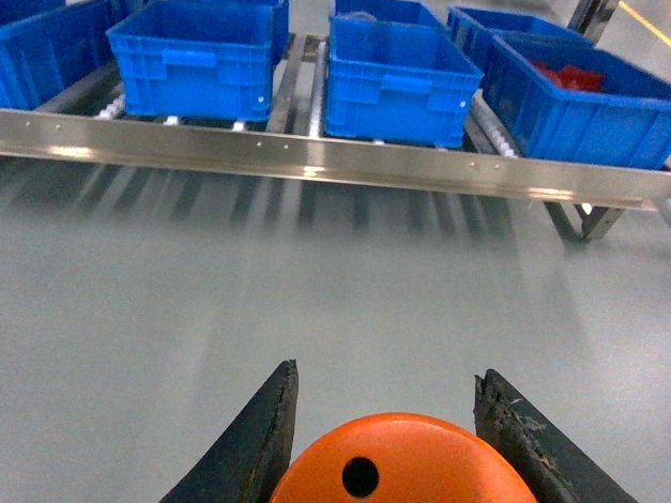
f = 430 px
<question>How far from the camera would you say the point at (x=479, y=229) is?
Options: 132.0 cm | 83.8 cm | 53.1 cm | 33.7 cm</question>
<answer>132.0 cm</answer>
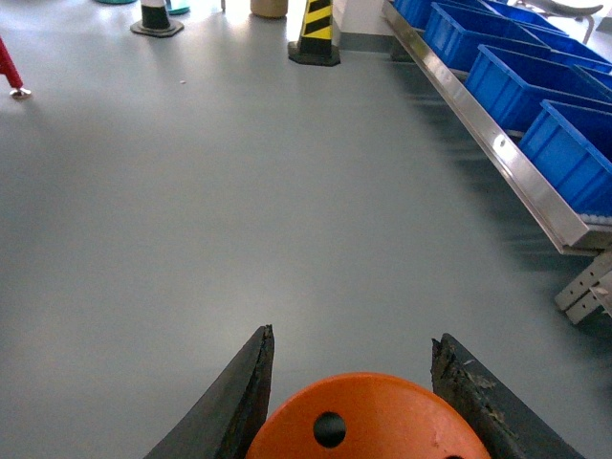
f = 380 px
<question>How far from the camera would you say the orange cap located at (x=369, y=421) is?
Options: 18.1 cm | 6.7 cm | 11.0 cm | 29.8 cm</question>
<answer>6.7 cm</answer>
